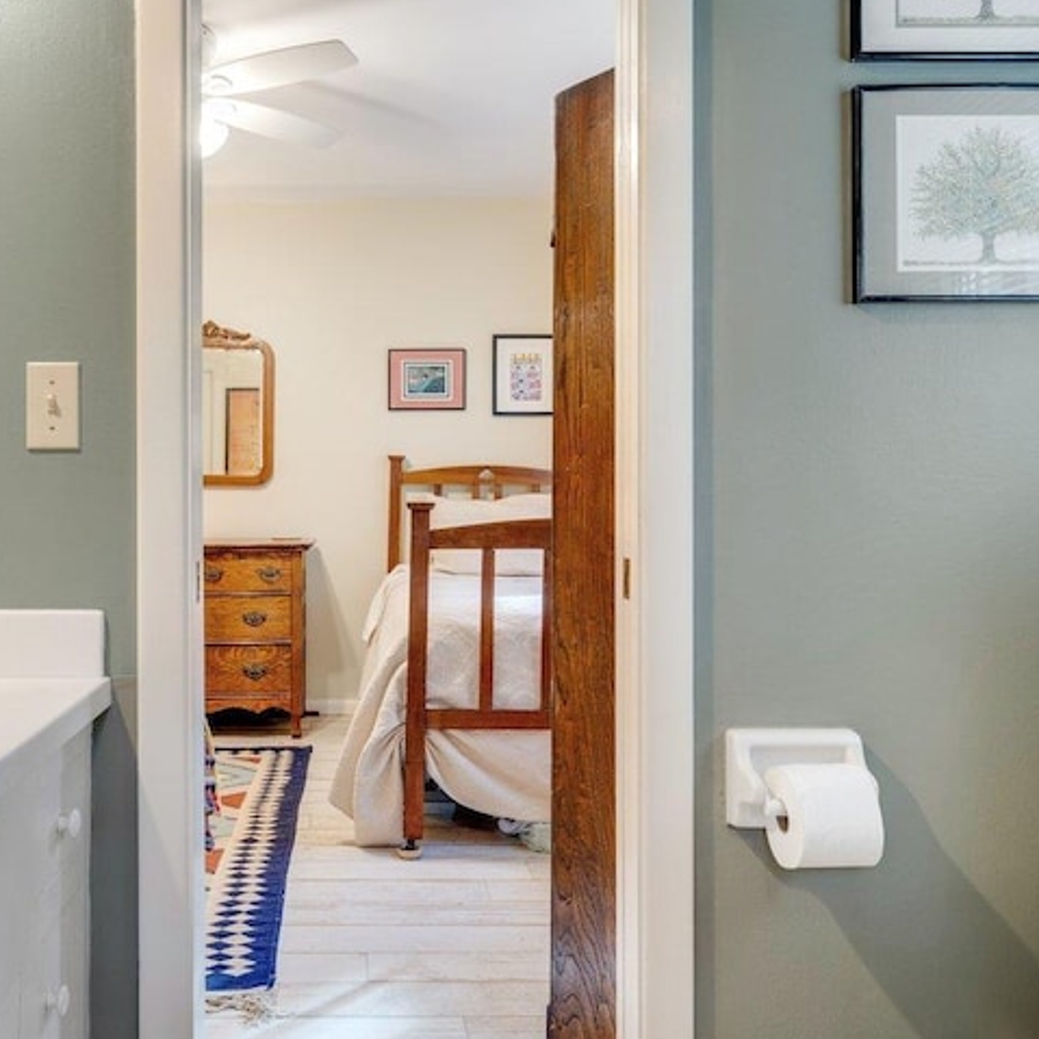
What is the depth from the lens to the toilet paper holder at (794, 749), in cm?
157.9
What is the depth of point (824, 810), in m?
1.467
